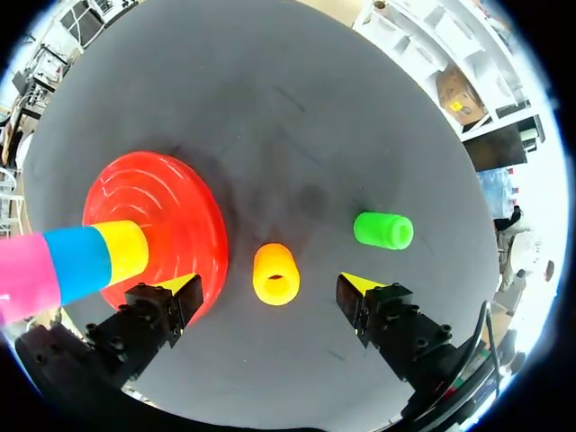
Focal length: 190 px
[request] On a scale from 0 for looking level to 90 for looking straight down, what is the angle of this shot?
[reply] 84°
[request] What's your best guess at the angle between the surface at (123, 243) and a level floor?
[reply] 77°
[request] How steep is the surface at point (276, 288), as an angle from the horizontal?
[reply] 27°
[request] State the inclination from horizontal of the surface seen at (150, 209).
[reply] 3°
